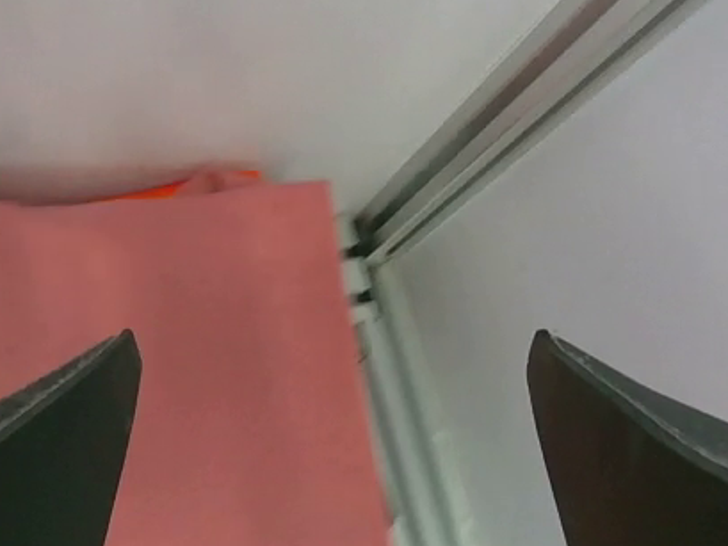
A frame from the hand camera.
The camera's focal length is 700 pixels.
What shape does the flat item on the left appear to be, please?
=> Roughly rectangular
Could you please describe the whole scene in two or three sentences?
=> A flat, pinkish-red item lies on the left, with a bit of brighter orange-red showing behind its top edge. Pale, smooth surfaces surround it, with metallic-looking strips running along where they meet. Two dark gripper fingers reach in from the lower left and lower right.
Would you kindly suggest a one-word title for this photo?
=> Reaching
Tell me the distance from the viewpoint to the point located at (228, 425).
=> 291 millimeters.
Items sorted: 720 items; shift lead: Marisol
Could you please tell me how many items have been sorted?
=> 720 items have been sorted.
Depth comparison between the point located at (575, 27) and pixel (511, 109): which is farther?
=> Pixel (511, 109).
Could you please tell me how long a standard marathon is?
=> A standard marathon is 42.195 kilometres long, or about 26.2 miles.
